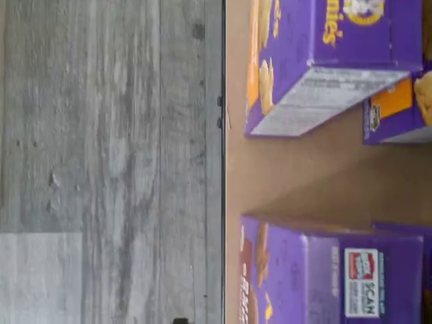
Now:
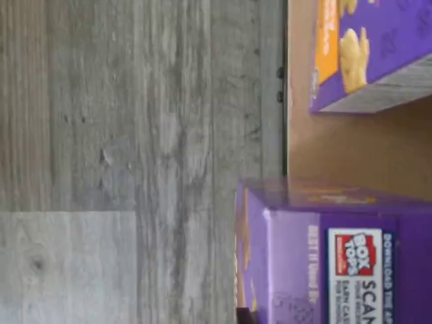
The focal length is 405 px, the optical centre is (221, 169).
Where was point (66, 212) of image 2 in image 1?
[13, 234]
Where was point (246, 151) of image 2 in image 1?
[191, 174]
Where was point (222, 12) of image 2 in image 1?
[170, 49]
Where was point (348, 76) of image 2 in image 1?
[263, 100]
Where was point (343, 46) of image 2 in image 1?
[260, 74]
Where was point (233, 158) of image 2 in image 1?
[179, 181]
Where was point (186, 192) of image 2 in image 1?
[133, 213]
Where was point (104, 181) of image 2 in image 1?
[52, 202]
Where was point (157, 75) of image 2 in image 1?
[108, 103]
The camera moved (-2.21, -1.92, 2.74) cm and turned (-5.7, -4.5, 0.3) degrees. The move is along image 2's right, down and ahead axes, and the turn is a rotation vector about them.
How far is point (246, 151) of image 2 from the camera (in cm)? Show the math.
Match in image 1: (191, 174)
Lens distortion: small
With the camera's turn undone = (191, 174) rotated by (5.7, 4.5, -0.3) degrees = (223, 134)
Shift in x = 223 - 246 = -23 px
Pixels from centre = 223 - 221 = 2 px
Depth = (focal length * move right - pixels from centre * move ahead) / shift = (405 * (-2.21) - 2 * 2.74) / (-23) = (-895.05 - 5.48) / (-23) = -900.53 / (-23) = 39.2 cm
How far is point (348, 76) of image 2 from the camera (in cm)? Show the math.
Match in image 1: (263, 100)
Lens distortion: small
With the camera's turn undone = (263, 100) rotated by (5.7, 4.5, -0.3) degrees = (296, 56)
Shift in x = 296 - 348 = -52 px
Pixels from centre = 296 - 221 = 75 px
Depth = (focal length * move right - pixels from centre * move ahead) / shift = (405 * (-2.21) - 75 * 2.74) / (-52) = (-895.05 - 205.5) / (-52) = -1100.55 / (-52) = 21.2 cm
